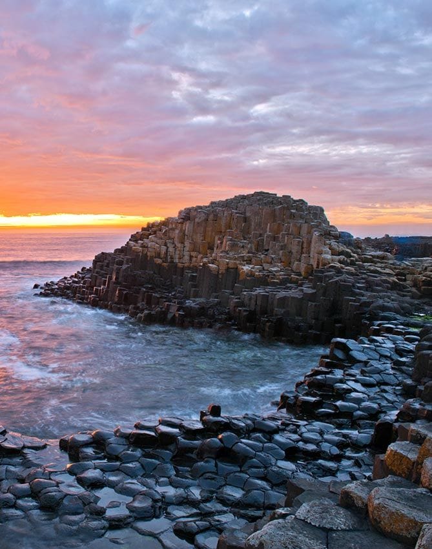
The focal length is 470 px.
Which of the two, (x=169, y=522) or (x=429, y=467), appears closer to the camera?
(x=429, y=467)

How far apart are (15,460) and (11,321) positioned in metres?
15.4

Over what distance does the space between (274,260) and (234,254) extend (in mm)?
2031

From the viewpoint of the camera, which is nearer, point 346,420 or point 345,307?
point 346,420

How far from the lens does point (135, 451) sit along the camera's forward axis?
7.32 m

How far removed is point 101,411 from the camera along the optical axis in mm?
10227

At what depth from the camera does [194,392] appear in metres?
11.7

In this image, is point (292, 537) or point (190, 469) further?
point (190, 469)

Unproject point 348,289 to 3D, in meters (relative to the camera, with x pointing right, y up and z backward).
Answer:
(4.92, -0.56, -17.61)

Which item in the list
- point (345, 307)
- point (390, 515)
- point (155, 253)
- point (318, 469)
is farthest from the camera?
point (155, 253)

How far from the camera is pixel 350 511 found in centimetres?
402

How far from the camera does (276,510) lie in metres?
4.54

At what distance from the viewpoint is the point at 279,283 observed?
20.9 metres

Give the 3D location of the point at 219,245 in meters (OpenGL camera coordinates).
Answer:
(0.21, 1.57, -25.84)

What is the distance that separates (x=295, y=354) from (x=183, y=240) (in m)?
13.4

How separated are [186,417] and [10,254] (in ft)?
211

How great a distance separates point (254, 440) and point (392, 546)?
169 inches

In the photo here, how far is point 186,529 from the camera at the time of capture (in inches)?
211

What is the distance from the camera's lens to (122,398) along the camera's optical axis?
11.1 metres

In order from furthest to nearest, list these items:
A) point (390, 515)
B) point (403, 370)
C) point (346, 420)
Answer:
point (403, 370) > point (346, 420) > point (390, 515)

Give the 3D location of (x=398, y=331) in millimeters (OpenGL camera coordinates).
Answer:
(5335, -1650, -13844)

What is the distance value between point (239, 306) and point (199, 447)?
12.4 meters

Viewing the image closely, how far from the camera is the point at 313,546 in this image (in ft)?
11.4
